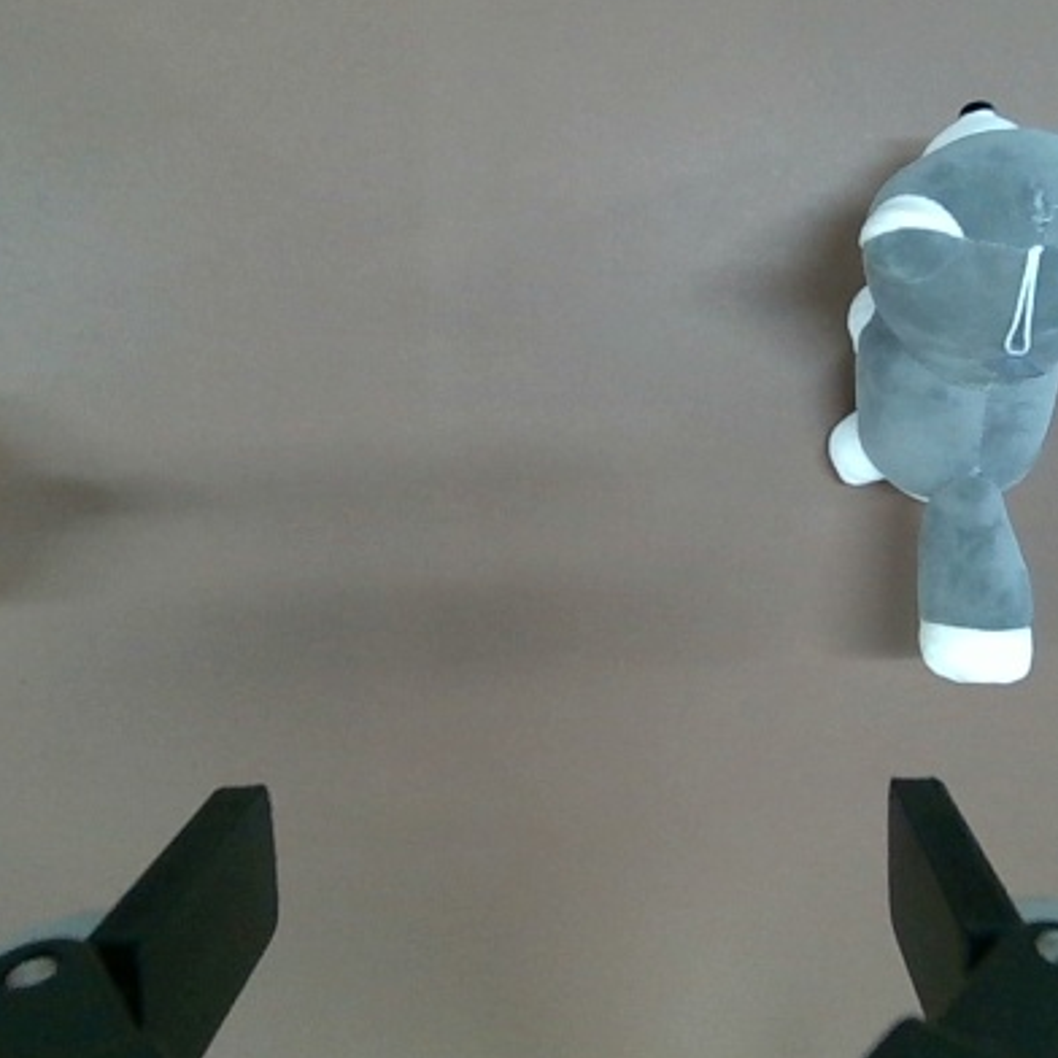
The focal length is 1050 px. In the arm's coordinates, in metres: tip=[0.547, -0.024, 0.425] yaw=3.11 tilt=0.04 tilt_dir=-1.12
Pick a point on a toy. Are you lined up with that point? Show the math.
Toy: at (1008, 241)
Going straight down, the gripper lands at: (641, 466)
Gap right in the image ≈ 0.155 m
Gap up in the image ≈ 0.110 m
Image right, in the arm's axes = (cos(yaw), sin(yaw)) = (cos(3.11), sin(3.11)) = (-1.000, 0.032)
Image up, in the arm's axes = (-sin(yaw), cos(yaw)) = (-0.032, -1.000)
Move = gap right × image right + gap up × image up = 0.155 × (-1.000, 0.032) + 0.110 × (-0.032, -1.000) = (-0.159, -0.105) m
Goal = tip + move = (0.547, -0.024) + (-0.159, -0.105) = (0.388, -0.129) m
Distance to move = √((-0.159)² + (-0.105)²) = 0.191 m
Lined up (within 0.02 m)? 0.191 ≥ 0.02, so no
